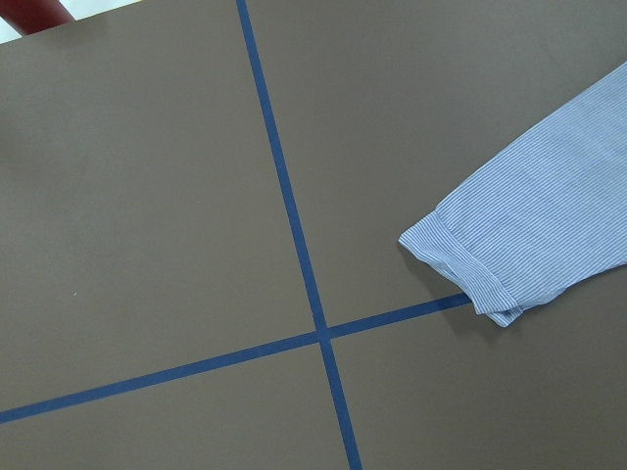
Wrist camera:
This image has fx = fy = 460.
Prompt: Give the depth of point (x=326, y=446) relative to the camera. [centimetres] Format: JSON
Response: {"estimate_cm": 37.9}

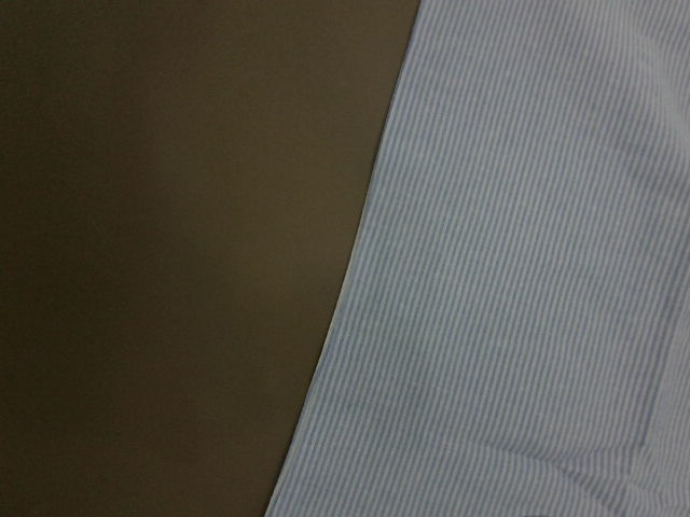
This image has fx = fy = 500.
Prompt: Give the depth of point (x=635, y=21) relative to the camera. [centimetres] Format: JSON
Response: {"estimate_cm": 21.1}

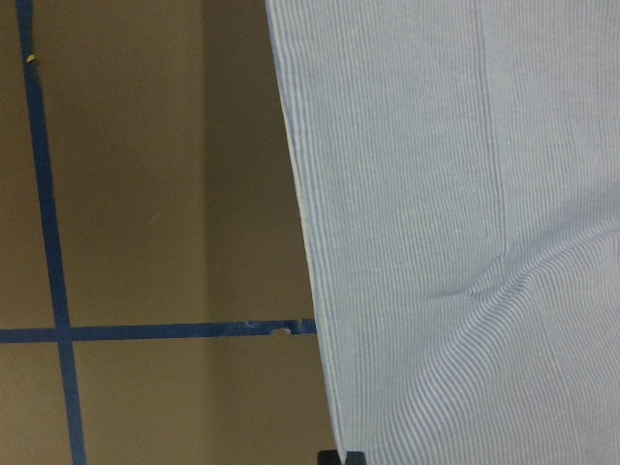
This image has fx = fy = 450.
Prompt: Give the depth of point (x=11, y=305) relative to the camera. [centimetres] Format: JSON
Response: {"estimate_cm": 29.3}

